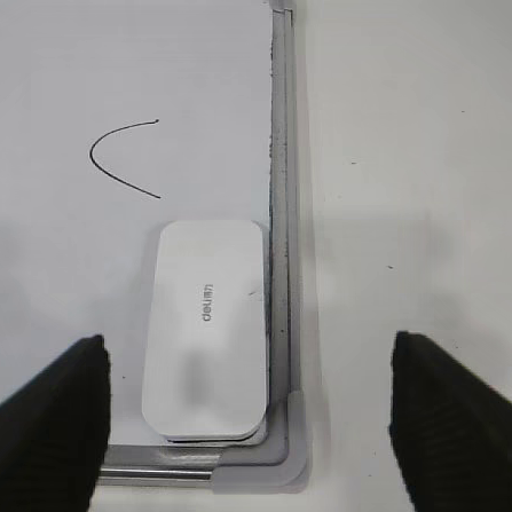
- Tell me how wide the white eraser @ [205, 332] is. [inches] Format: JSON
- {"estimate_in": 2.4}
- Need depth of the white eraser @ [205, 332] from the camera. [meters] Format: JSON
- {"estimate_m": 0.279}
